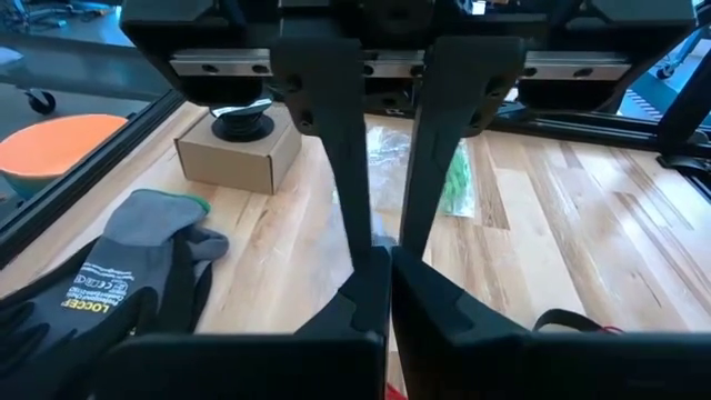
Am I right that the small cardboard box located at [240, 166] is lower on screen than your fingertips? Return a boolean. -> false
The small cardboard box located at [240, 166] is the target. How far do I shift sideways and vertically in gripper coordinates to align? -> 13.5 centimeters left / 3.7 centimeters down
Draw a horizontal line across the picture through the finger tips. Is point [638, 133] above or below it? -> above
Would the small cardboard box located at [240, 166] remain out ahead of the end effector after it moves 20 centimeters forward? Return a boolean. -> true
